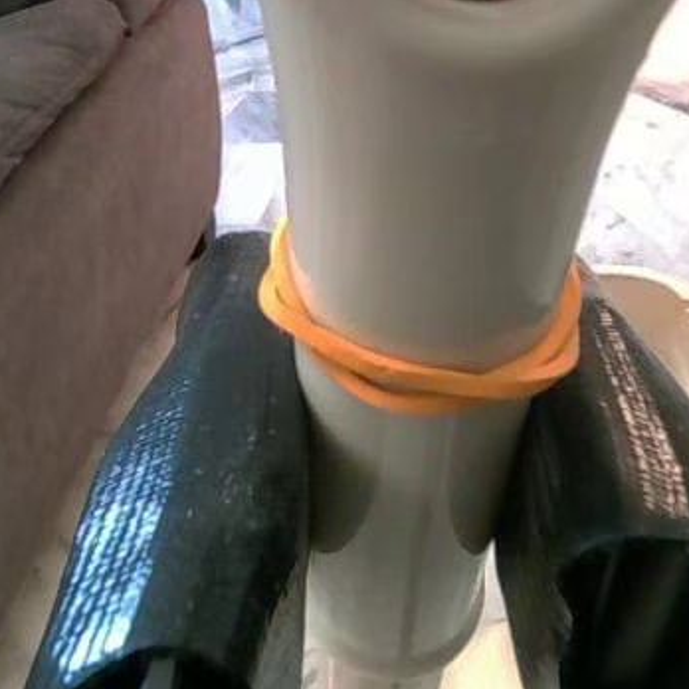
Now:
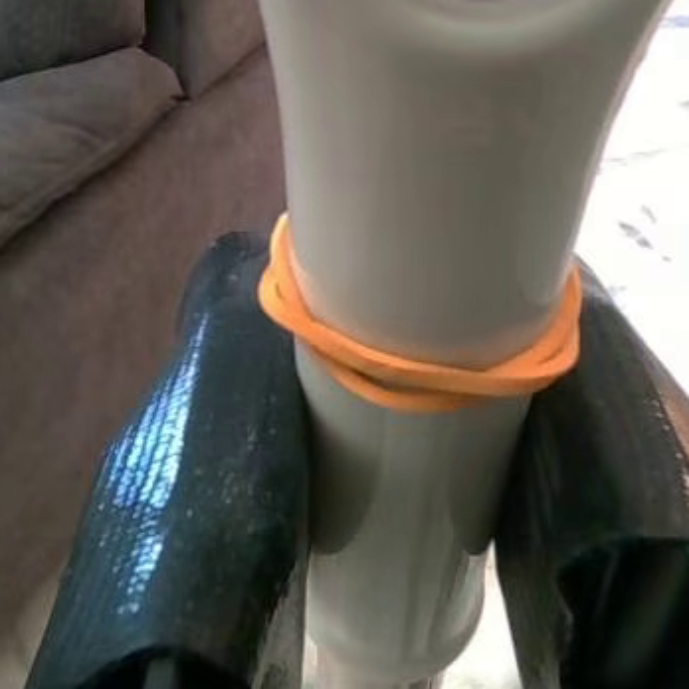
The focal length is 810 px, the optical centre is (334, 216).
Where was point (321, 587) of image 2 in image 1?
moved
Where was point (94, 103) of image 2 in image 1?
[71, 33]
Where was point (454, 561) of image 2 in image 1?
on the gripper
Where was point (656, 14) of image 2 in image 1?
on the gripper
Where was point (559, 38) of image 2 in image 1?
on the gripper
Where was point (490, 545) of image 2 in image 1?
on the gripper
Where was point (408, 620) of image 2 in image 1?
on the gripper
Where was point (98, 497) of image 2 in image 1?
on the gripper
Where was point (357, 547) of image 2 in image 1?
on the gripper
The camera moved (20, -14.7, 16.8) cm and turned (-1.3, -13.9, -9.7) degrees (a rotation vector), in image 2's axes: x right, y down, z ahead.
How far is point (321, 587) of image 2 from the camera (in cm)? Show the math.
Match in image 1: it moved, so can't triangulate
Estimated depth ≈ 8.4 cm
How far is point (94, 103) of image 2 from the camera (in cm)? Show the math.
Match in image 1: (71, 33)
Lens distortion: small
Without the rotation = (71, 33) rotated by (1.3, 13.9, 9.7) degrees = (309, -2)
Disparity in x = 309 − 94 = 215 px
Pixels from centre = 309 − 334 = -25 px
Depth = (focal length × move right − pixels from centre × move ahead) ÷ disparity = (810 × 20 − (-25) × 16.8) ÷ 215 = (16200 − (-420)) ÷ 215 = 16620 ÷ 215 = 77.3 cm
